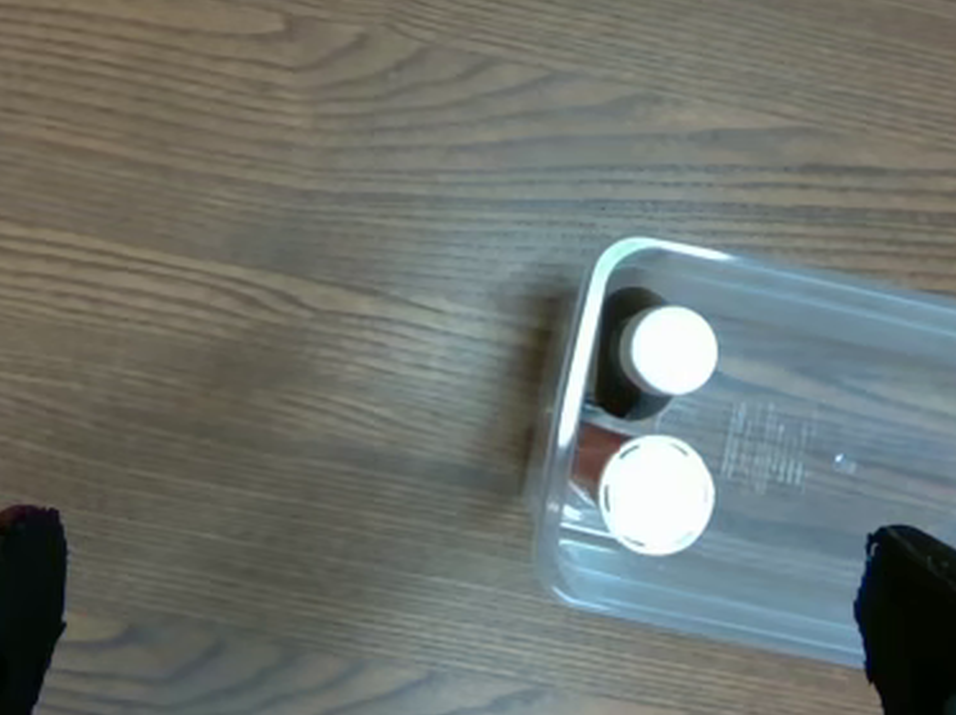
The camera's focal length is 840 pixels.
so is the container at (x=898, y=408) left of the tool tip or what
No.
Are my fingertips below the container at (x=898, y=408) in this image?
Yes.
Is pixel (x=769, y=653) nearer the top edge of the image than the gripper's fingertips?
No.
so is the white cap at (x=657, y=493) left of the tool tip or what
No.
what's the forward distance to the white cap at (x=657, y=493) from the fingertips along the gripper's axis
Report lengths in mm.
Approximately 118mm.
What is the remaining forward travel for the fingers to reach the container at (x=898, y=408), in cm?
Approximately 25.8cm.
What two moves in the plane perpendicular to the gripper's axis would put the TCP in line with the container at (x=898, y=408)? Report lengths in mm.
212mm right; 169mm down.
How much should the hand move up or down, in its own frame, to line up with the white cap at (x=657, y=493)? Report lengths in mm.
96mm down.
